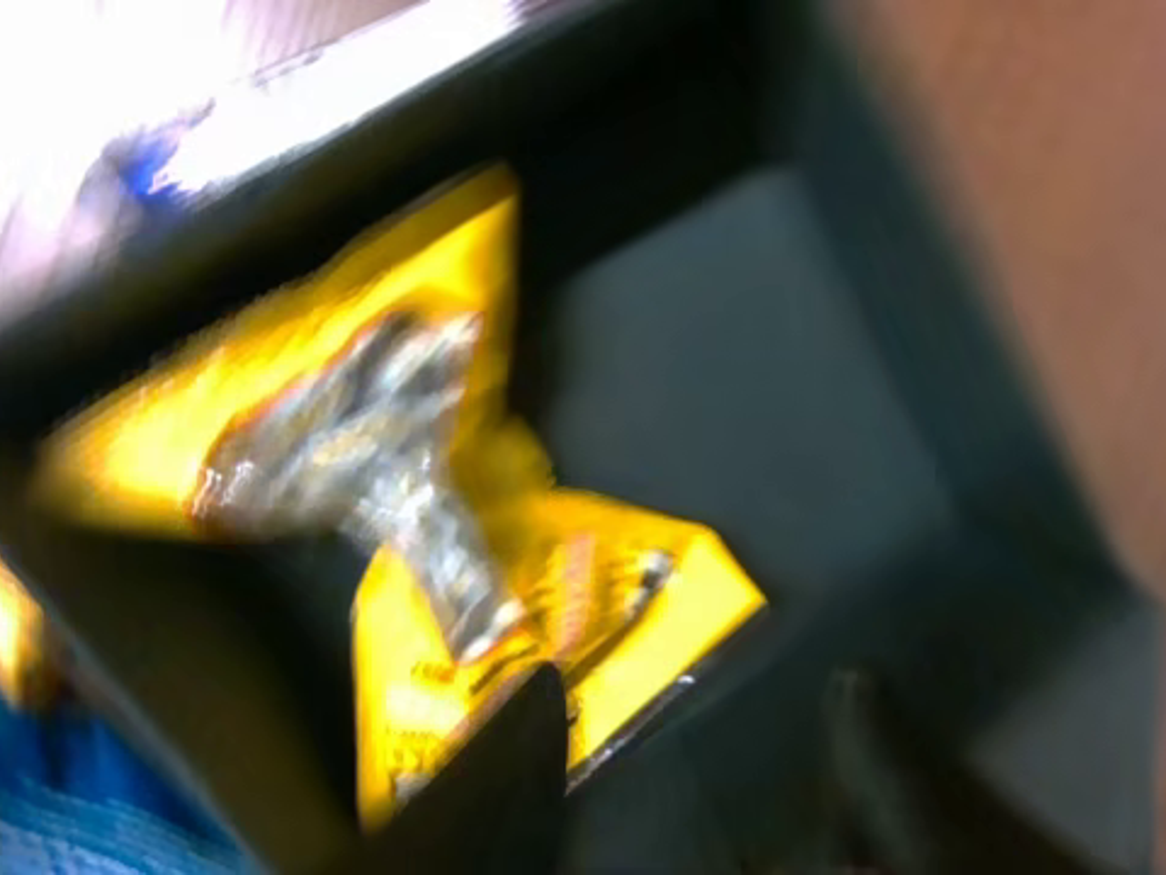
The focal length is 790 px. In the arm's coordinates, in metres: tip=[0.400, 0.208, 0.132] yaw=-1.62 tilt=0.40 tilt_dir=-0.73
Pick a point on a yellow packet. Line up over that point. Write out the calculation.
Yellow packet: at (630, 582)
Spot straight below the gripper: (582, 519)
Gap right in the image ≈ 0.012 m
Gap up in the image ≈ -0.015 m
Image right, in the arm's axes = (cos(yaw), sin(yaw)) = (cos(-1.62), sin(-1.62)) = (-0.049, -0.999)
Image up, in the arm's axes = (-sin(yaw), cos(yaw)) = (0.999, -0.049)
Move = gap right · image right + gap up · image up = 0.012 · (-0.049, -0.999) + (-0.015) · (0.999, -0.049) = (-0.016, -0.011) m
New position = tip + move = (0.400, 0.208) + (-0.016, -0.011) = (0.384, 0.197) m
Distance to move = √((-0.016)² + (-0.011)²) = 0.019 m
Already lined up (within 0.02 m)? 0.019 < 0.02, so yes
